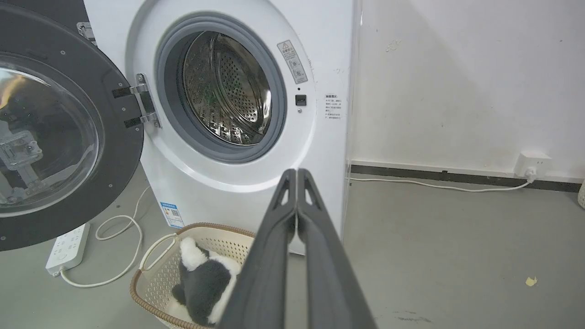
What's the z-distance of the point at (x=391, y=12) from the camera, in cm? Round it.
Roughly 74 cm.
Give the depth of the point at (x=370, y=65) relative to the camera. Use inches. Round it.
Roughly 33 in.
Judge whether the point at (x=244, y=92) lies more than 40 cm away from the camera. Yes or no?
Yes.
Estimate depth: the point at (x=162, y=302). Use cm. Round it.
Roughly 55 cm.
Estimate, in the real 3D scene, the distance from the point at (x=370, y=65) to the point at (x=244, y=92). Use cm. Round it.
Roughly 48 cm.
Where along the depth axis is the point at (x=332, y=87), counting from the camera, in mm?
Roughly 420 mm.
